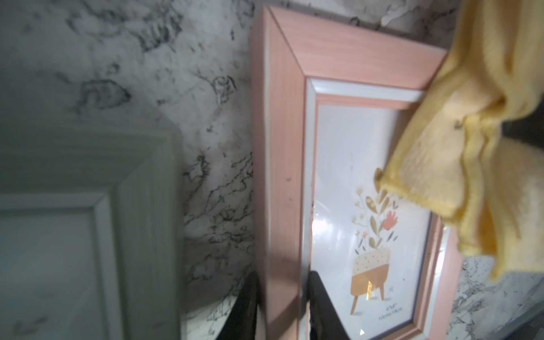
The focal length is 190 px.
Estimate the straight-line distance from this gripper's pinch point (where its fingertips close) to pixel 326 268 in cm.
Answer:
2.6

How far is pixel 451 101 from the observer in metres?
0.080

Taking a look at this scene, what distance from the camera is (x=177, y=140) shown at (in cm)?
7.0

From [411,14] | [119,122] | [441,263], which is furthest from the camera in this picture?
[441,263]

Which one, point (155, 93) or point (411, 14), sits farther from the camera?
point (411, 14)

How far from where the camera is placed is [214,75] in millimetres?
70

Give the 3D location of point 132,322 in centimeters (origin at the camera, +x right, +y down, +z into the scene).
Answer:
(-4.7, 4.6, 6.2)

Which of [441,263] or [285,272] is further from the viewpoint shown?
[441,263]

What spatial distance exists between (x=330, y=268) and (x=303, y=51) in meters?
0.094

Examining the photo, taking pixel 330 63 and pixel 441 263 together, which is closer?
pixel 330 63

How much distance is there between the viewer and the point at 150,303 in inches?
2.48

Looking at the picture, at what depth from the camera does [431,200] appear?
0.288ft

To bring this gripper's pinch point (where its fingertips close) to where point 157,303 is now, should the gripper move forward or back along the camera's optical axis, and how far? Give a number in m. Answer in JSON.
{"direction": "back", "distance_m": 0.032}

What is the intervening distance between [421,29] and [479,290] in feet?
0.845

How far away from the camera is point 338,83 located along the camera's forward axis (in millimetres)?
72

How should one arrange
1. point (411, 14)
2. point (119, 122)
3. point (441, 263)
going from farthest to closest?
point (441, 263)
point (411, 14)
point (119, 122)

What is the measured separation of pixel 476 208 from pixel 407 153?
3.3 centimetres

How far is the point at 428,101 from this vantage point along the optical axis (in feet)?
0.271

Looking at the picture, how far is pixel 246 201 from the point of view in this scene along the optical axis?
87 millimetres

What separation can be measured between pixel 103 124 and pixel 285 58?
6.2 cm

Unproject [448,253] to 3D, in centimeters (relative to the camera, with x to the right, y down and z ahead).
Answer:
(11.4, 5.0, 12.6)

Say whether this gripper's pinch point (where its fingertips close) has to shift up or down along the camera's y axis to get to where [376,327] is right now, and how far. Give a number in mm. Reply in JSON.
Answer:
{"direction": "down", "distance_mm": 46}

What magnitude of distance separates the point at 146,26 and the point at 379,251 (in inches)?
5.57

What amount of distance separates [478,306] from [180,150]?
0.334 m

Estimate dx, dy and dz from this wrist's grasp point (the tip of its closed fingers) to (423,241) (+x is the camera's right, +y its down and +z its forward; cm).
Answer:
(9.5, -0.8, 2.8)

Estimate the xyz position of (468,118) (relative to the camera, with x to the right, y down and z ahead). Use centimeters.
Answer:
(8.1, -2.1, 8.0)

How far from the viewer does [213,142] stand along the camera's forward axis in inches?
2.97
